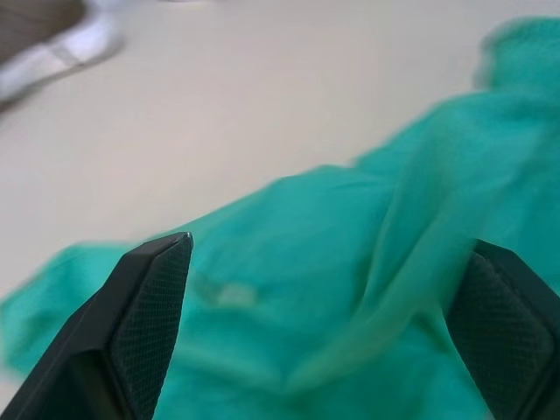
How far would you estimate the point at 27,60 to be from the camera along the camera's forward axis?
37.9cm

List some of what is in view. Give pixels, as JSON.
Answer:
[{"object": "shorts", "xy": [350, 289]}]

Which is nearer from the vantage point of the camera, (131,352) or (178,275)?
(131,352)

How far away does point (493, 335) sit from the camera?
7.3 centimetres

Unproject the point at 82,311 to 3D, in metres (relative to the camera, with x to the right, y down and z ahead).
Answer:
(-0.038, 0.019, 0.065)

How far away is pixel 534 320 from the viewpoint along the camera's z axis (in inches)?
2.44

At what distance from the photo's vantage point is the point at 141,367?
0.225 ft

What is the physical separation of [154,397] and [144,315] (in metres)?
0.020

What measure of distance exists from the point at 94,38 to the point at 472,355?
50.5 cm

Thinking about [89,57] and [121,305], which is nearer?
[121,305]

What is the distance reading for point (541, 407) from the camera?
62 mm

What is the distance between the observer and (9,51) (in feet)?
1.212

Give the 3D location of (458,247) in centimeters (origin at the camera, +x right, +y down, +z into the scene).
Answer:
(4.4, 0.9, 8.4)

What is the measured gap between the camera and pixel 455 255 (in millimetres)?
84

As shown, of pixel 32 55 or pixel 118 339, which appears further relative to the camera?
pixel 32 55

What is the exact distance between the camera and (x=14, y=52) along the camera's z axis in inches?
14.65

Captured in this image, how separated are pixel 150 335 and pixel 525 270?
0.266 feet

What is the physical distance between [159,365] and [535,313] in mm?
78
